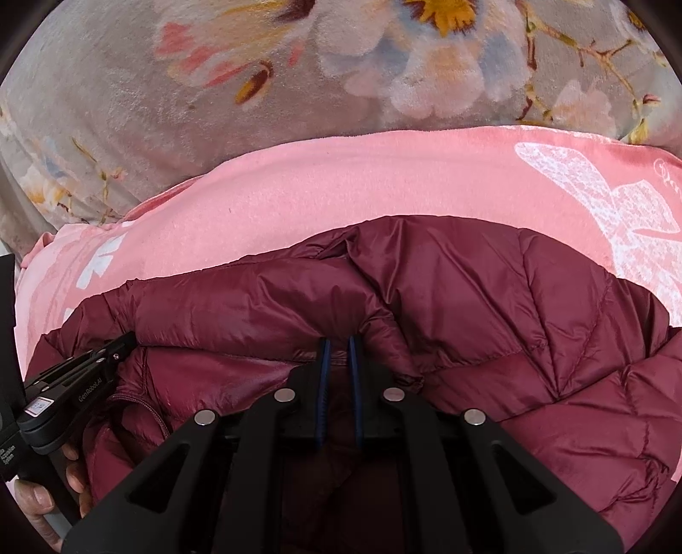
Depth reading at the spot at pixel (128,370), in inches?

Close to 5.2 in.

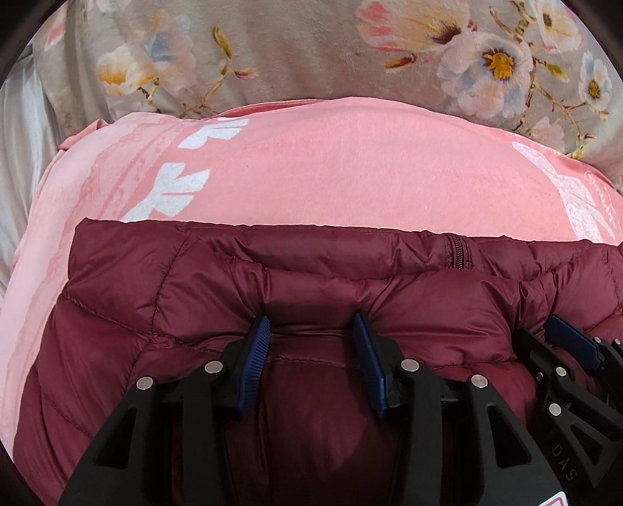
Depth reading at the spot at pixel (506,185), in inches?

Close to 8.3 in.

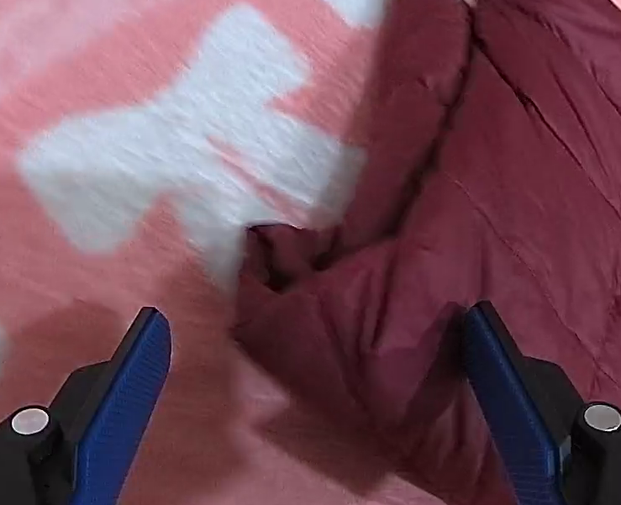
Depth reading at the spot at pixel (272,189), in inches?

Close to 6.7 in.

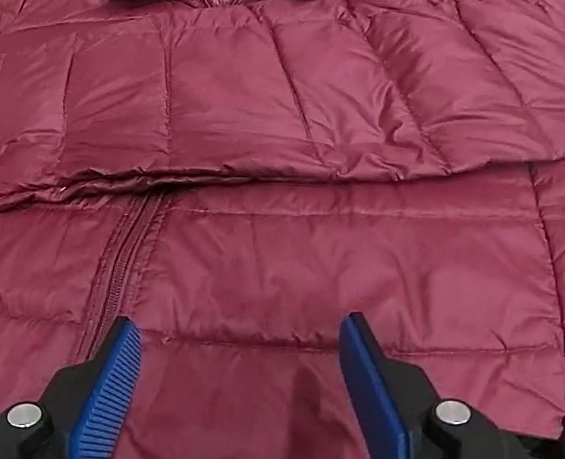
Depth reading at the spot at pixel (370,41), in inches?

Close to 10.4 in.

